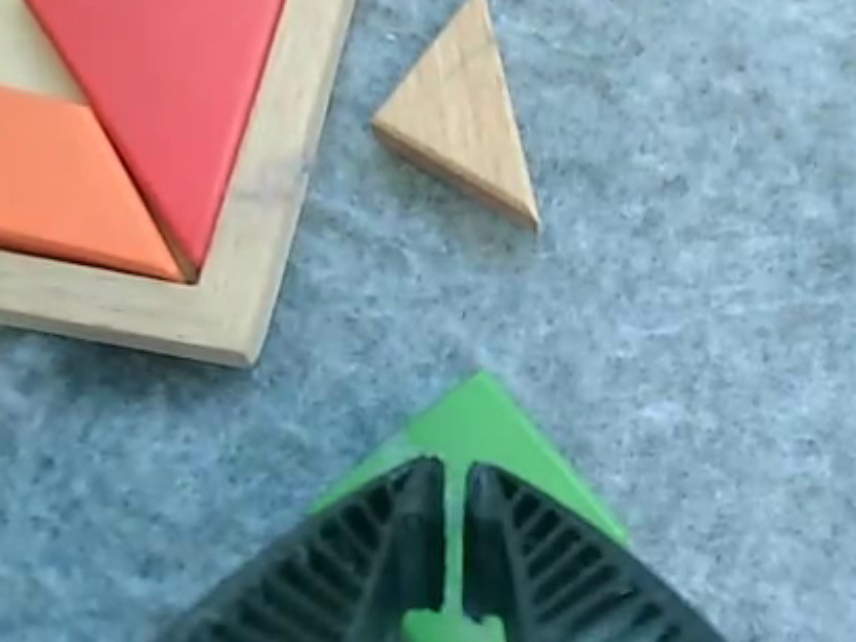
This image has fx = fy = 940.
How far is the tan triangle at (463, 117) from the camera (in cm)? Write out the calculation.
Physical size ~ 2.3 cm
Edges: (379, 138), (512, 106)
Apparent size = sqrt((512 - 379)**2 + (138 - 106)**2) = 137 px
Distance from the camera = focal length * physical size / apparent size = 940 * 2.3 / 137 = 15.8 cm
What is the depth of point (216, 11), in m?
0.16
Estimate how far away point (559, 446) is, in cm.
15.4
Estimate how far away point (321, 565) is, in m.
0.10
